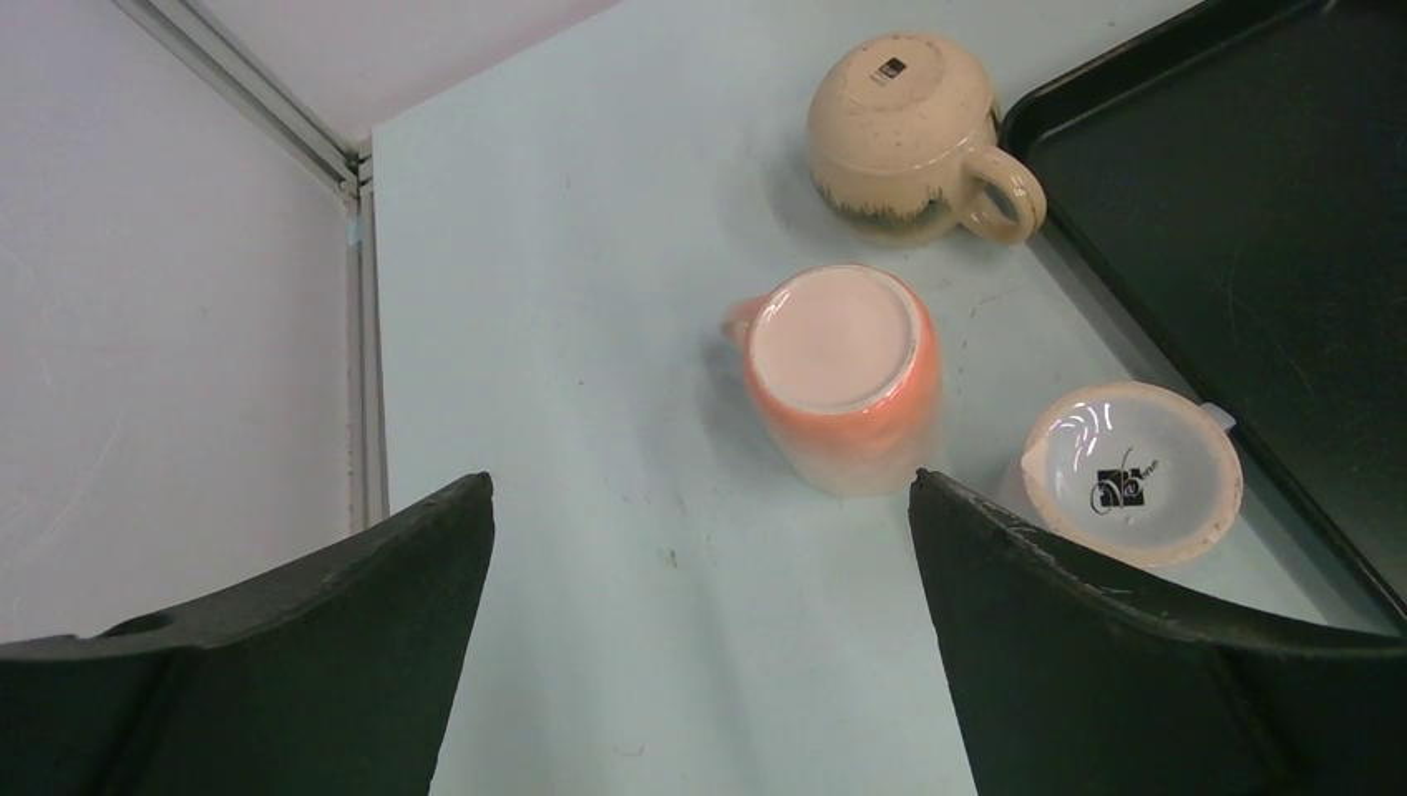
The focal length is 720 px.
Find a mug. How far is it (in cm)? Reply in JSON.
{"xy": [833, 339], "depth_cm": 30.0}
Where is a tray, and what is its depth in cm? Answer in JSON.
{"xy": [1213, 145], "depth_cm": 37.7}
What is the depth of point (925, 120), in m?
0.34
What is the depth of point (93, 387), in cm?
37.0
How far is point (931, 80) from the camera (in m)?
0.34
